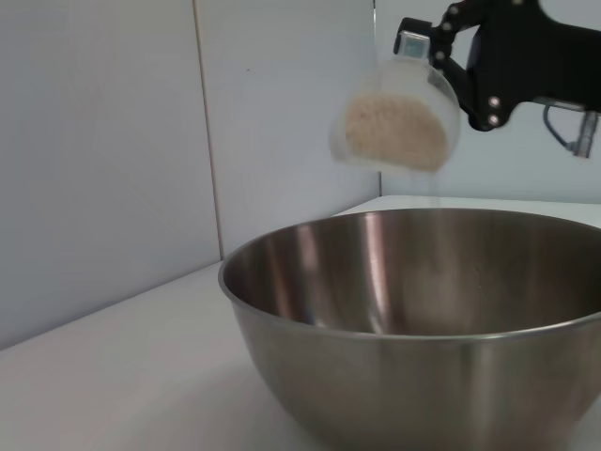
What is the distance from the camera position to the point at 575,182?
766mm

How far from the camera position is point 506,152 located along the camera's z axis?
2.659 feet

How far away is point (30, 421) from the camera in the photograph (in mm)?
344

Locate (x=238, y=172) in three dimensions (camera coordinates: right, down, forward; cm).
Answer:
(-6.3, -6.4, 65.7)

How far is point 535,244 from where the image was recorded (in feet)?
1.146

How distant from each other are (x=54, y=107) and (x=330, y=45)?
0.426m

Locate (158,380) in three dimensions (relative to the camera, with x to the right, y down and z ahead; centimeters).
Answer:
(-9.0, 10.1, 38.2)

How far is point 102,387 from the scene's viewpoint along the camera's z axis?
378 millimetres

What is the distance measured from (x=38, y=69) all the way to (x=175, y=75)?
142 millimetres

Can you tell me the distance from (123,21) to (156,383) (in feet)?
1.074

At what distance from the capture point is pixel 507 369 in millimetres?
215

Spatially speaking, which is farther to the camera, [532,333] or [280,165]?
[280,165]

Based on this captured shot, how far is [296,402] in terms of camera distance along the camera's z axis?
0.858 ft

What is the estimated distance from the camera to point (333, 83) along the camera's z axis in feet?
2.635

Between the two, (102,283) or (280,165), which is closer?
(102,283)

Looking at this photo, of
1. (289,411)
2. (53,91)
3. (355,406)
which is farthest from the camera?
(53,91)

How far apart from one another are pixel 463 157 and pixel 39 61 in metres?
0.598
